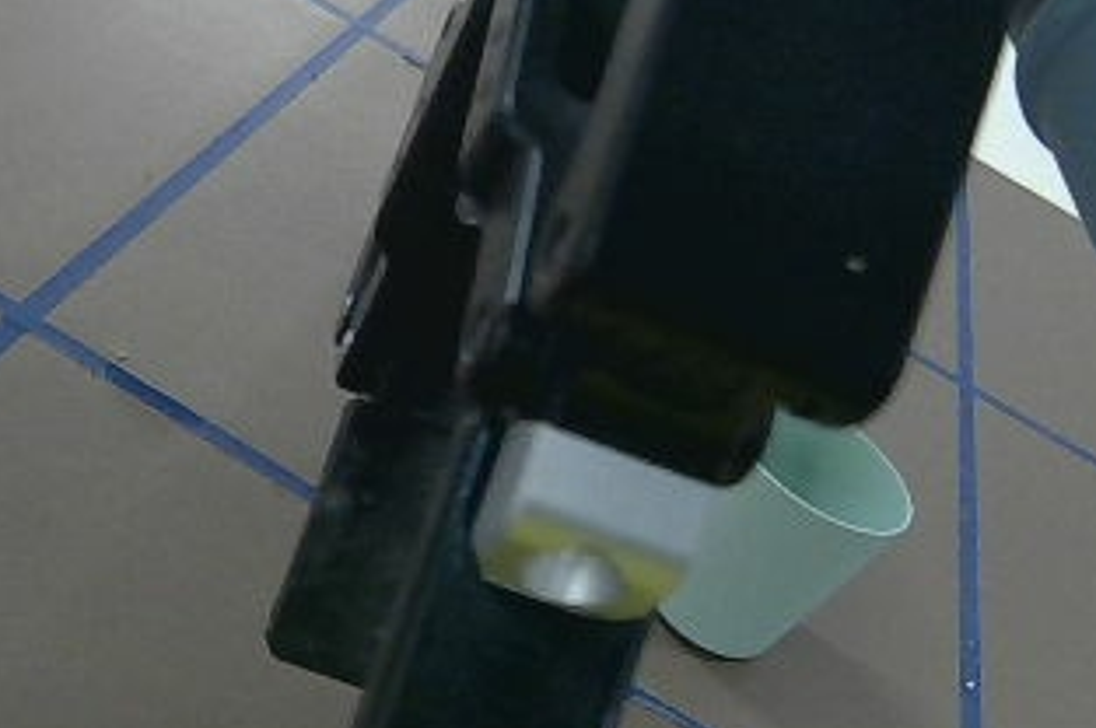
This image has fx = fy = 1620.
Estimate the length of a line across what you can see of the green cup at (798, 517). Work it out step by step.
Real span ≈ 10.6 cm
Edges: (681, 635), (871, 444)
Span in the image = √((871 − 681)² + (635 − 444)²) = 269 px
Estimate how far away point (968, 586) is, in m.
0.752
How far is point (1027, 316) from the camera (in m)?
1.051
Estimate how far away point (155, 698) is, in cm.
48.7
